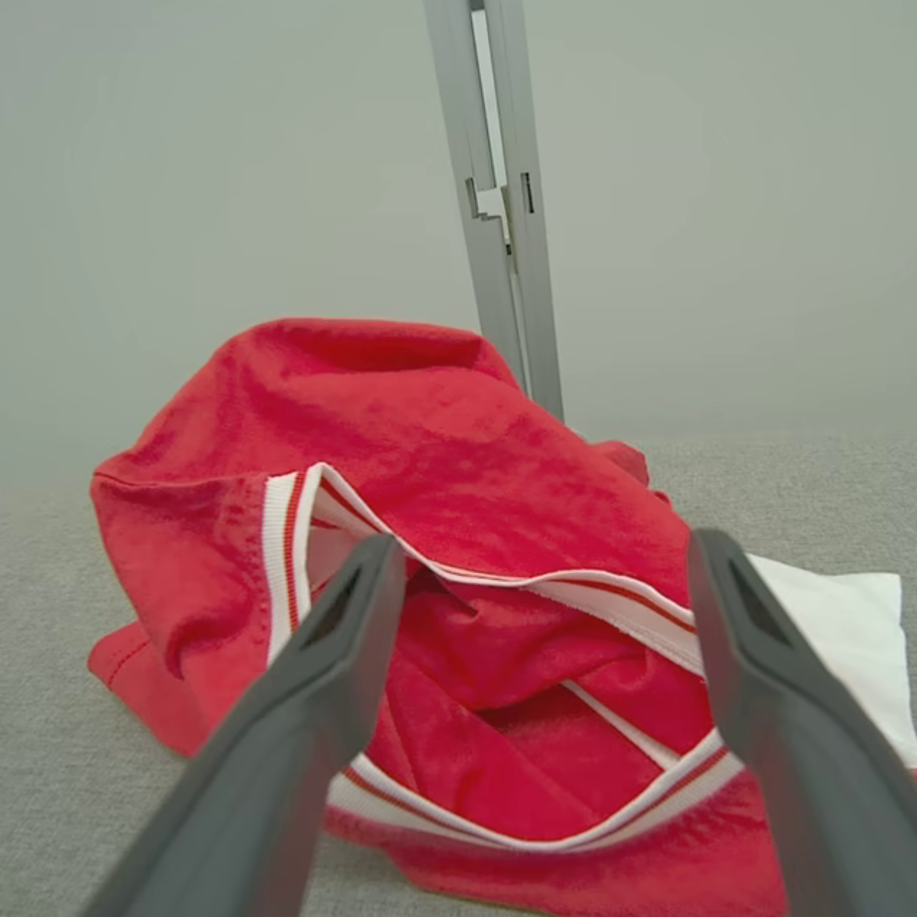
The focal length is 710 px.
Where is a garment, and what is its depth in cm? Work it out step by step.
Location: (553, 796)
Endpoints: (357, 840), (581, 440)
Span in pixels = sqrt((581 - 357)^2 + (840 - 440)^2) = 458 px
Real span: about 13.6 cm
Distance = focal length * real span / span in pixels = 710 * 13.6 / 458 = 21.1 cm
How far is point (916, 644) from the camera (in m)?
0.257
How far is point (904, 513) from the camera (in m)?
0.332
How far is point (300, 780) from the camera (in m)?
0.073
